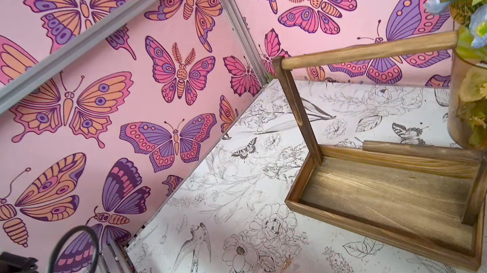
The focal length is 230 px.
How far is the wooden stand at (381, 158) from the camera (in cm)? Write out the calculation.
Real size ≈ 29.9 cm
Edges: (302, 165), (477, 150)
Apparent size = √((477 - 302)² + (165 - 150)²) = 176 px
Depth = focal length × real size / apparent size = 230 × 29.9 / 176 = 39.1 cm
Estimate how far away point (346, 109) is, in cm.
60.4
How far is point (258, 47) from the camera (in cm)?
83.3
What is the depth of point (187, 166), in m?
0.787
